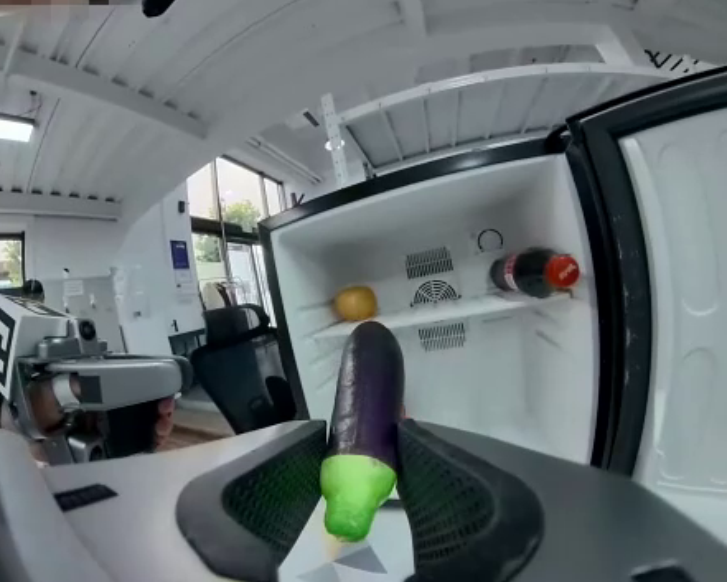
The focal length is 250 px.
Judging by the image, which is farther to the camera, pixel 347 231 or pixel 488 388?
pixel 488 388

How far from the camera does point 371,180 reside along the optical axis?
28.1cm

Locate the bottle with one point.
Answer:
(534, 271)

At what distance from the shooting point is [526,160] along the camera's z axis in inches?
8.98

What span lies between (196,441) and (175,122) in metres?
2.720

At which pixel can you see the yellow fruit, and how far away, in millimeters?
(355, 302), 406 millimeters

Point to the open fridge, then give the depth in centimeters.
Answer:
[493,386], 44.3 centimeters

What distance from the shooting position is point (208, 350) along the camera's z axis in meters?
0.880

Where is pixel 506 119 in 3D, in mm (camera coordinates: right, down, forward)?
(759, -912, 1069)

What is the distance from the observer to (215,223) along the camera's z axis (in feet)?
13.830

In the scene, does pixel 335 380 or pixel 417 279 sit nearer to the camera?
pixel 335 380

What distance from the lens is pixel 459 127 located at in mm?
1134

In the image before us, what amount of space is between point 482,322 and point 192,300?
158.09 inches

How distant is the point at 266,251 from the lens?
0.341 meters

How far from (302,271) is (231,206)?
17.510 ft

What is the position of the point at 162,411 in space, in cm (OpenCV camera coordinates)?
(-15.8, 9.4, 15.1)

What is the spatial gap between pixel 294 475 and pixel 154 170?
3225 millimetres

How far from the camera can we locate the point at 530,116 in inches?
40.62

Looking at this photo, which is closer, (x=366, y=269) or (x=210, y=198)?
(x=366, y=269)

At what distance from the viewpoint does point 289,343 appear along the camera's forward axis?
1.092ft
